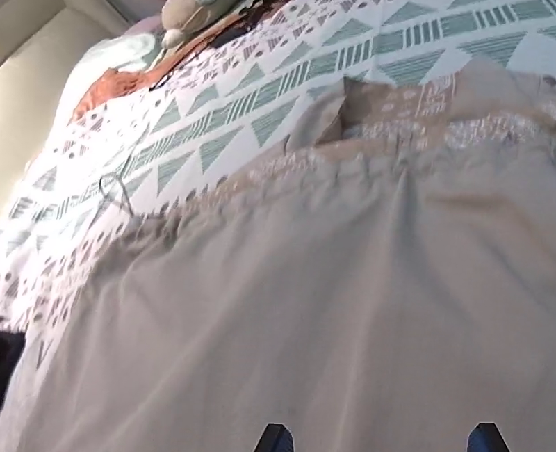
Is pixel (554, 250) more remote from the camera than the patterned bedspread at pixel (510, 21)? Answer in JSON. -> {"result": false}
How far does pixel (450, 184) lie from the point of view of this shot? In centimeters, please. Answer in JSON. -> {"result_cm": 25.8}
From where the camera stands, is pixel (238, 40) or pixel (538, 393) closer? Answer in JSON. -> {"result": "pixel (538, 393)"}
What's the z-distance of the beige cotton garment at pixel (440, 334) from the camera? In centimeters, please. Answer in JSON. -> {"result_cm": 19.7}
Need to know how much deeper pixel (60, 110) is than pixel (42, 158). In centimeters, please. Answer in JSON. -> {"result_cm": 39.2}
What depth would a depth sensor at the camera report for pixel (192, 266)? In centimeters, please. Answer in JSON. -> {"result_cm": 36.9}
